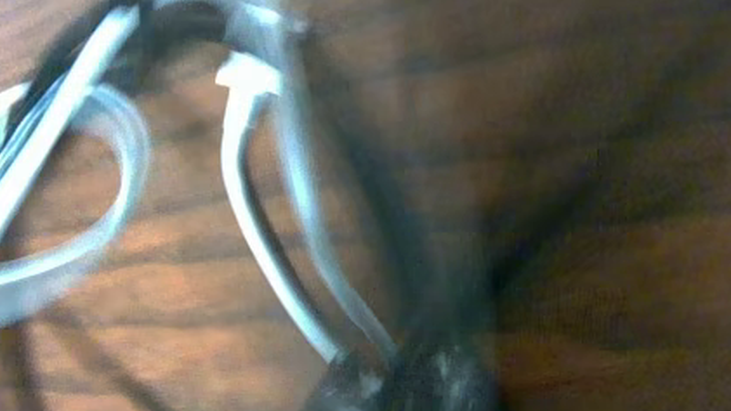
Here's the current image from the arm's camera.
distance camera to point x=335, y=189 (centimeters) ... 11
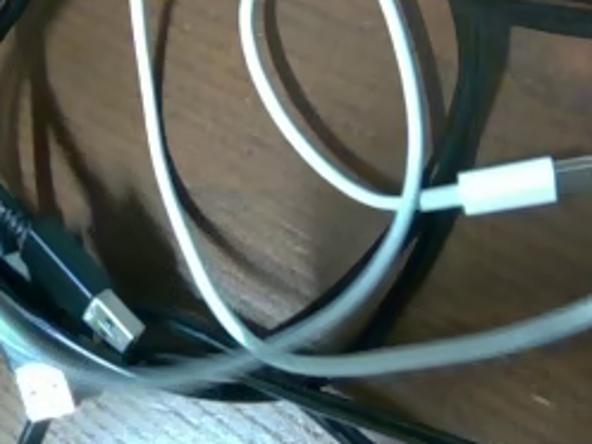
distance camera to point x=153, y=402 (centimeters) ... 17
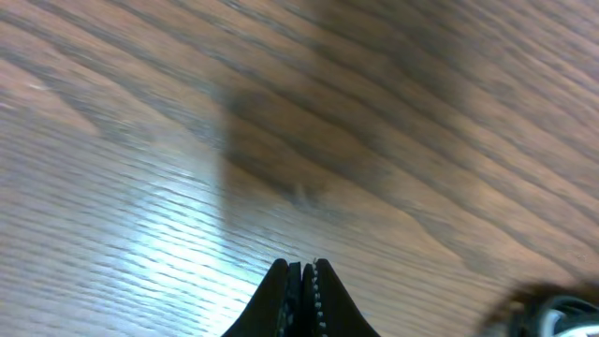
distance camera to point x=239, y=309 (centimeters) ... 13
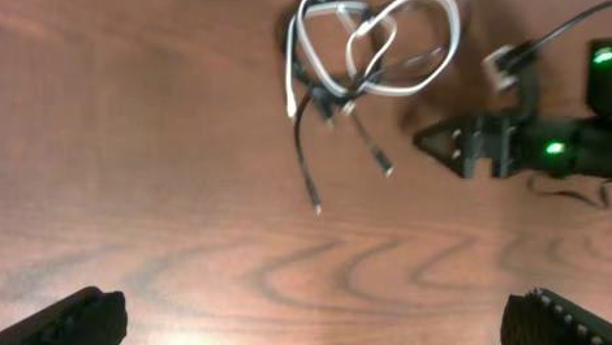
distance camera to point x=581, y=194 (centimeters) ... 61
